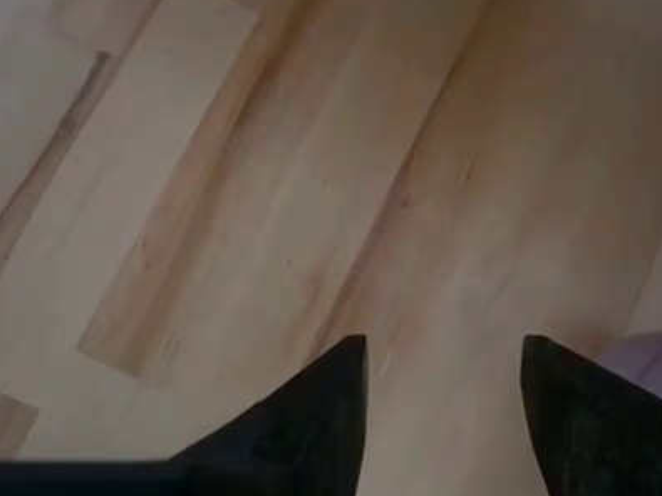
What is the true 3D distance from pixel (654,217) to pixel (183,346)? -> ~242 mm.
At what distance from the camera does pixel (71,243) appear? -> ~255 mm.
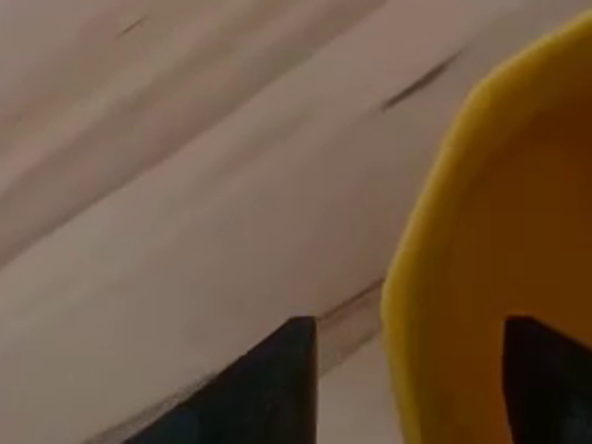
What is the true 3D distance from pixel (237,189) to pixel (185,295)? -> ~31 mm.
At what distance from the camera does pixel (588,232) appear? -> ~165 mm.
